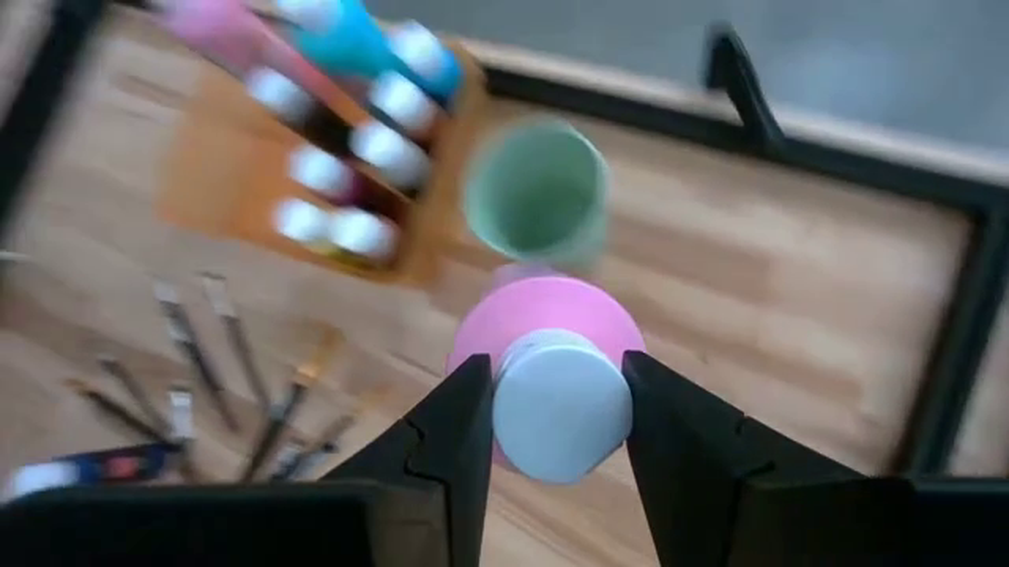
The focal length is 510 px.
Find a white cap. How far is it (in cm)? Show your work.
Pixel: (380, 147)
Edges: (358, 128), (423, 180)
Apparent span = sqrt((423 - 358)**2 + (180 - 128)**2) = 83 px
Real span ~ 5.4 cm
Depth = focal length * real span / apparent span = 510 * 5.4 / 83 = 33.2 cm
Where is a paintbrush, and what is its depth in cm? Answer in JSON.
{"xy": [215, 290], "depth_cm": 47.3}
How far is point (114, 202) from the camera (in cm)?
52.9
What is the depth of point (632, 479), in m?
0.35
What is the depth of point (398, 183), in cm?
35.6
